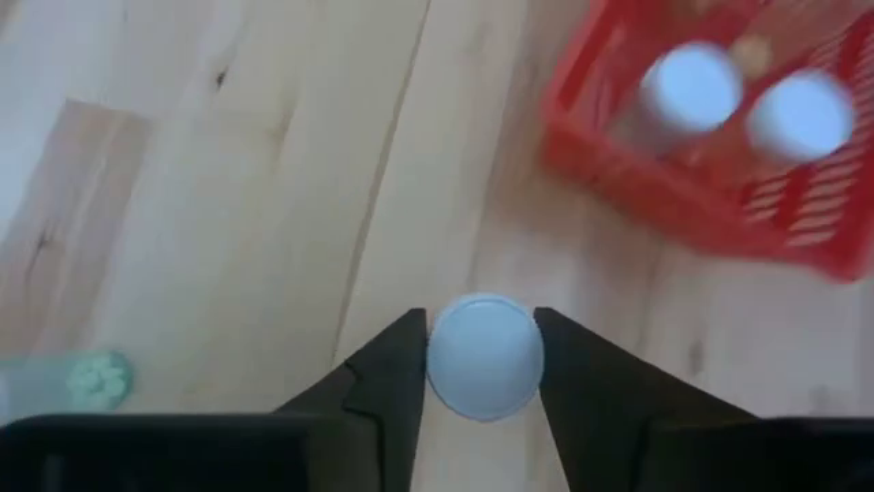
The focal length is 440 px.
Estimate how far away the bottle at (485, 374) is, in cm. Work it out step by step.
Real size: about 2.6 cm
Edge pixels: (485, 294), (485, 421)
Size in pixels = 421 - 294 = 127 px
Distance from the camera = focal length * real size / size in pixels = 440 * 2.6 / 127 = 9.0 cm
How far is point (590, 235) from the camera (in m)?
0.190
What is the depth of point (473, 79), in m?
0.197
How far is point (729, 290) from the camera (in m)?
0.190
